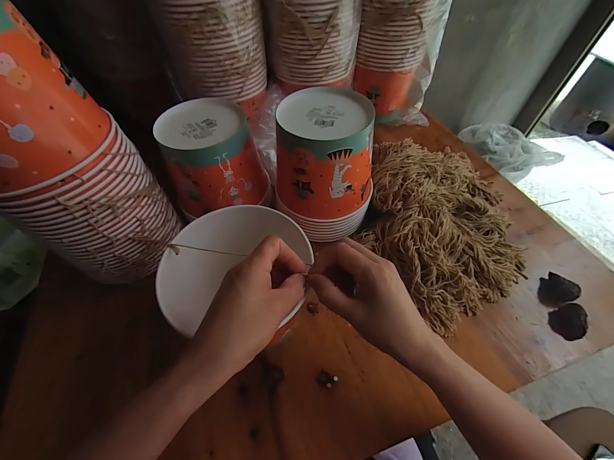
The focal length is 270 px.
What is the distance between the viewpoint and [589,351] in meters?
0.347

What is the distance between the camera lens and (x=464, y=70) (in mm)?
979

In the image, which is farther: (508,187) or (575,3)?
(575,3)

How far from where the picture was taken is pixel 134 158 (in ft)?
1.148

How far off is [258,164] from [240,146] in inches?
2.83

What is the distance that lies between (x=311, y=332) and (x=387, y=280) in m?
0.185

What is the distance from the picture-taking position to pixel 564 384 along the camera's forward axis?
2.970ft

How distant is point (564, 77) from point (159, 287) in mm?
1504

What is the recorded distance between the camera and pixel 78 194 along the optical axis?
286 mm

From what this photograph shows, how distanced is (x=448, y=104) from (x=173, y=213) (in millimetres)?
1126

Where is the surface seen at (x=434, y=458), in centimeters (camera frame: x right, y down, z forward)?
(22.9, 41.1, 48.1)

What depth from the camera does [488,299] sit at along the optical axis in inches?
15.18

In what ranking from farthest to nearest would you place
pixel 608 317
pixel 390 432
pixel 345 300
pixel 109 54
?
pixel 109 54 > pixel 608 317 > pixel 390 432 > pixel 345 300

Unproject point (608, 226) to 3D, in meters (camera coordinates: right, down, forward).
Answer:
(1.546, -0.016, 1.373)

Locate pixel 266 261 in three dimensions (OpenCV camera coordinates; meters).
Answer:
(-0.035, 0.027, 0.228)

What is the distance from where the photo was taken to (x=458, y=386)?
22.7 centimetres

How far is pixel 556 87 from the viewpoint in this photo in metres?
1.062

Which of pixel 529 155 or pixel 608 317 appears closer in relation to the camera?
pixel 608 317

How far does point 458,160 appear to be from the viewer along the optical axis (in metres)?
0.499

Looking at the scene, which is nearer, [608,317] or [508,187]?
[608,317]

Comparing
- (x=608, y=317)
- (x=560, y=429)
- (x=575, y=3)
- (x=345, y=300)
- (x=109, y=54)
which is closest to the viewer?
(x=345, y=300)

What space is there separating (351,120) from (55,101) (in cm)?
30.8

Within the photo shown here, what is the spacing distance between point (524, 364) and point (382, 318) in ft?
0.843
